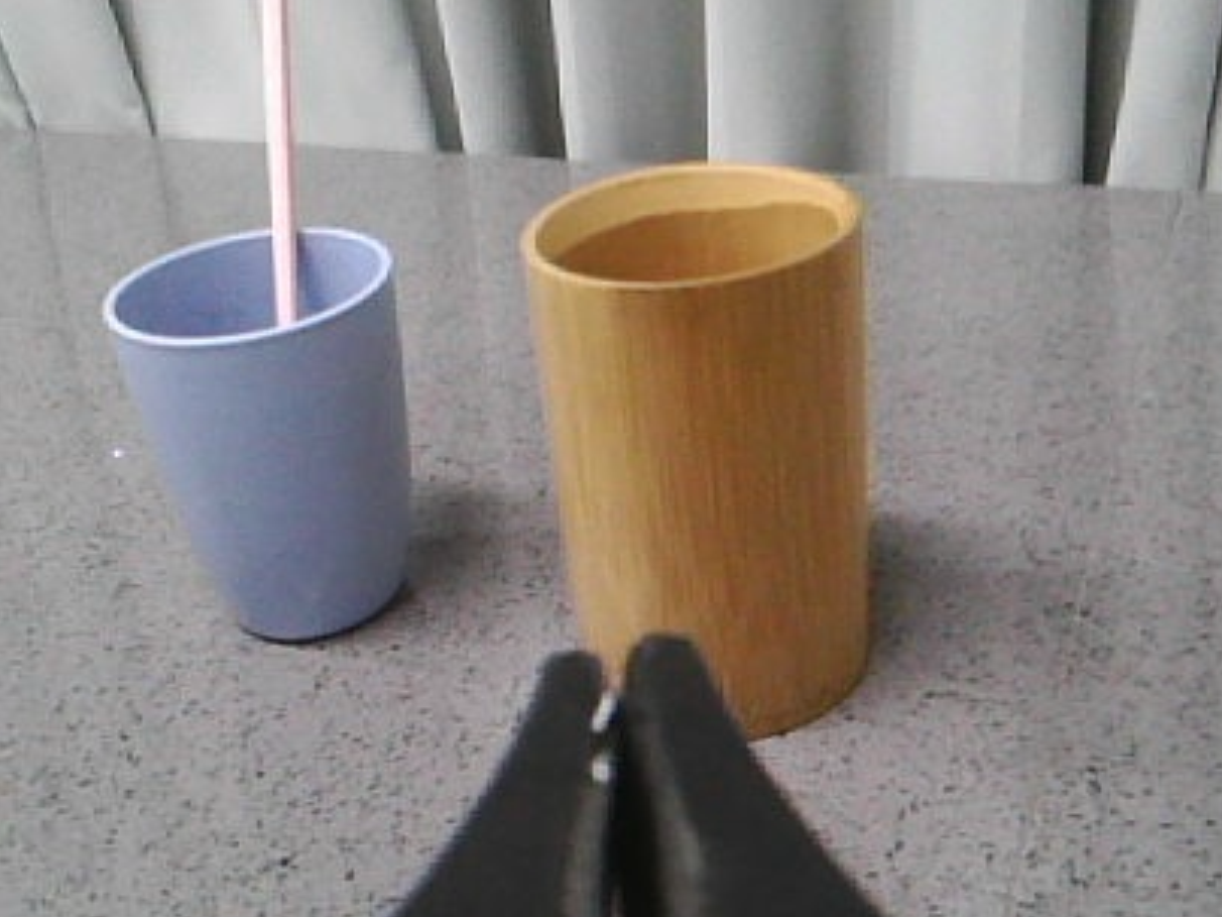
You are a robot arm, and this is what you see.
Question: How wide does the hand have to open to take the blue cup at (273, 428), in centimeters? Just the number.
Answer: 6.7

